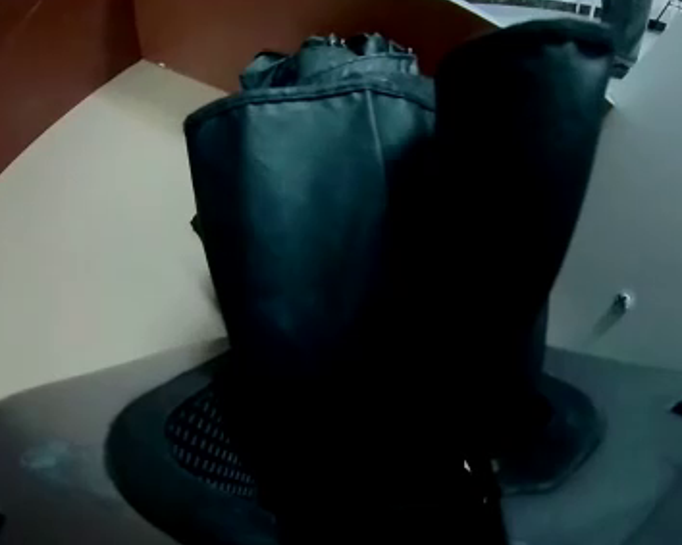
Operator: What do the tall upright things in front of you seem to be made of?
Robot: leather or a leather-like material
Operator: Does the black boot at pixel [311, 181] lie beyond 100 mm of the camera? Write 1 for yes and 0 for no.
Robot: 0
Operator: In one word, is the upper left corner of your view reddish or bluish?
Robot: Reddish
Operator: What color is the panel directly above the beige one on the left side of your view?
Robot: reddish brown
